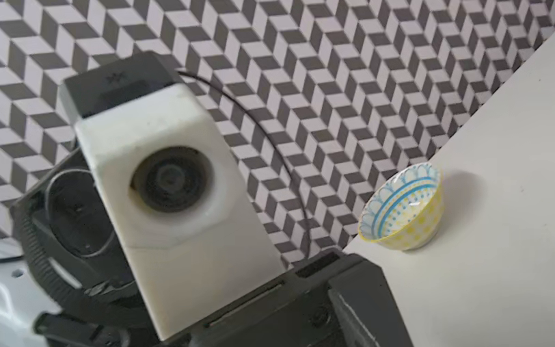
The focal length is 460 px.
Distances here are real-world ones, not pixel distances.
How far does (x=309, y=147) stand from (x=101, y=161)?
21.93 inches

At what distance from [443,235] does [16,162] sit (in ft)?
1.677

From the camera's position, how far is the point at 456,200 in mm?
544

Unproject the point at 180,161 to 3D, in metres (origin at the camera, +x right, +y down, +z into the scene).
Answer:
(-0.028, -0.002, 0.148)

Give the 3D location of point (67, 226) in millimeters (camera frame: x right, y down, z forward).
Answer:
(-92, 25, 226)

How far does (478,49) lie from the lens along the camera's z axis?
707 mm

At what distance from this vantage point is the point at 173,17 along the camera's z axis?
0.616 metres

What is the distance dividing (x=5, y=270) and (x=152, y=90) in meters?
0.201

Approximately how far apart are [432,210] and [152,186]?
424mm

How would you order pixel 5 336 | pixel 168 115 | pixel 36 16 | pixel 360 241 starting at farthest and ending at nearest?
1. pixel 360 241
2. pixel 36 16
3. pixel 5 336
4. pixel 168 115

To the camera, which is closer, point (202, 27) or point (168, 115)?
point (168, 115)

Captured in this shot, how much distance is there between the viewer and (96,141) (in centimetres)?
13.6

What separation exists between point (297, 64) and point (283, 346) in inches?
21.31

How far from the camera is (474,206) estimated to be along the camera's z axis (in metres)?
0.507

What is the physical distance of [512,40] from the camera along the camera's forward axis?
71.5 centimetres

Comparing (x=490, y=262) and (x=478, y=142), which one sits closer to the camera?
(x=490, y=262)

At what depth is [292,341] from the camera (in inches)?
6.05

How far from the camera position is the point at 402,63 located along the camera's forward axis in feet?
2.258

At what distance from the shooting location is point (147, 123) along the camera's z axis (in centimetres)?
14.1

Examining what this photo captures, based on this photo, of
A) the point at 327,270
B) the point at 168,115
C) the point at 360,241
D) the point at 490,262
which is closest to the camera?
the point at 168,115

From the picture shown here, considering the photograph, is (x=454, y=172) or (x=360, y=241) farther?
(x=360, y=241)

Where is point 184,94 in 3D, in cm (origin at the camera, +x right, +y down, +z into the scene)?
(-2.6, -2.0, 14.9)

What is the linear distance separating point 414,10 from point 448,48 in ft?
0.250
